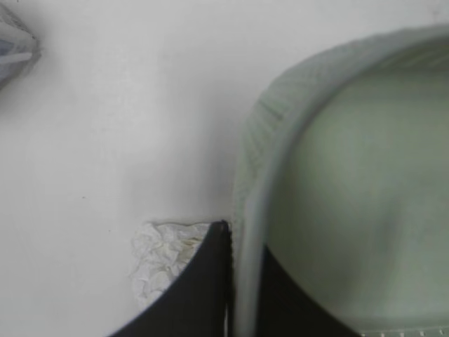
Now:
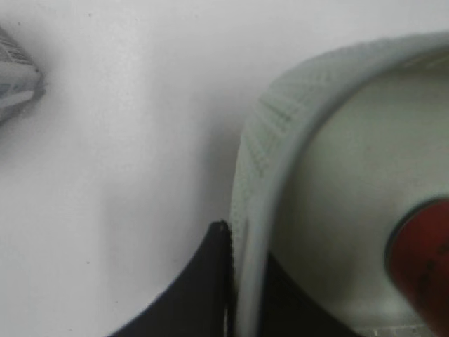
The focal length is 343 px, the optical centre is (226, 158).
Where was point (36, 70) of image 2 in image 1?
[33, 37]
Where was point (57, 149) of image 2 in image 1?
[52, 102]
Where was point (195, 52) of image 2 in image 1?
[163, 18]
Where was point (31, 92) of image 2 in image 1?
[30, 54]
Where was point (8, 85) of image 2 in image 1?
[12, 44]
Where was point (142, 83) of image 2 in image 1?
[121, 45]
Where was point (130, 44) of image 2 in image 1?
[109, 13]
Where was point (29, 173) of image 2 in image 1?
[30, 124]
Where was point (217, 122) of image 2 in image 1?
[185, 77]
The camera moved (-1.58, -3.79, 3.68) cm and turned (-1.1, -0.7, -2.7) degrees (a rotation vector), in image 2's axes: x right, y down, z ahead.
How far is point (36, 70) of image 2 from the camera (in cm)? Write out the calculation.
Same point in image 1: (33, 37)
Lens distortion: small
Corrected for the turn = (33, 37) rotated by (1.1, 0.7, 2.7) degrees = (43, 21)
Disparity in y = 21 - 70 = -49 px
Pixels from centre = 21 - 158 = -137 px
Depth = (focal length · move down - pixels from centre · move ahead) / disparity = (343 · (-3.79) - (-137) · 3.68) / (-49) = (-1299.97 - (-504.16)) / (-49) = -795.81 / (-49) = 16.2 cm
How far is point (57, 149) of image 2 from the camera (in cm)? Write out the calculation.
Same point in image 1: (52, 102)
Lens distortion: small
Corrected for the turn = (52, 102) rotated by (1.1, 0.7, 2.7) degrees = (60, 88)
Disparity in y = 88 - 149 = -61 px
Pixels from centre = 88 - 158 = -70 px
Depth = (focal length · move down - pixels from centre · move ahead) / disparity = (343 · (-3.79) - (-70) · 3.68) / (-61) = (-1299.97 - (-257.6)) / (-61) = -1042.37 / (-61) = 17.1 cm
